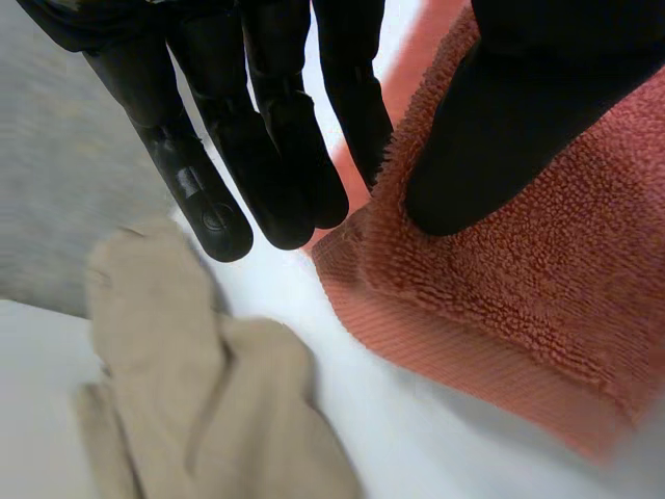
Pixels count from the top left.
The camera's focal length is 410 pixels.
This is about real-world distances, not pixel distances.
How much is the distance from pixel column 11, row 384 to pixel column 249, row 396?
34.5 cm
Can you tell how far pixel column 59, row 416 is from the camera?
43.1 cm
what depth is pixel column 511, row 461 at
18.3 cm
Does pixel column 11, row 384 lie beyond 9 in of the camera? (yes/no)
yes
